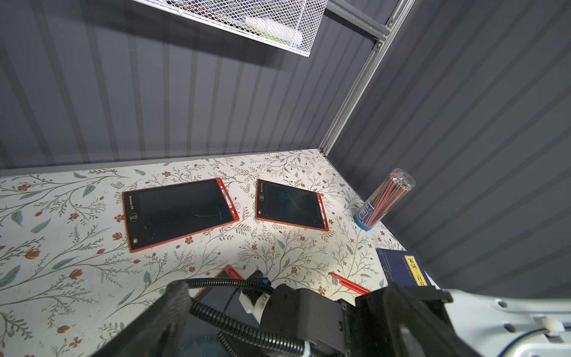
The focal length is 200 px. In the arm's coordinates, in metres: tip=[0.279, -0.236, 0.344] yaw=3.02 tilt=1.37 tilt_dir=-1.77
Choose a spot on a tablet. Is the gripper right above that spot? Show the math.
Tablet: at (171, 212)
Where the gripper would land: below the picture
Gap right in the picture ~ -0.159 m
Gap up in the picture ~ 0.263 m
Picture right, in the arm's axes = (cos(yaw), sin(yaw)) = (cos(3.02), sin(3.02)) = (-0.993, 0.121)
Picture up, in the arm's axes = (-sin(yaw), cos(yaw)) = (-0.121, -0.993)
Move = gap right * picture right + gap up * picture up = -0.159 * (-0.993, 0.121) + 0.263 * (-0.121, -0.993) = (0.126, -0.280) m
Target = tip + move = (0.279, -0.236) + (0.126, -0.280) = (0.405, -0.516) m
Distance to move = sqrt(0.126**2 + (-0.280)**2) = 0.307 m
Lined up (within 0.02 m)? 0.307 >= 0.02, so no
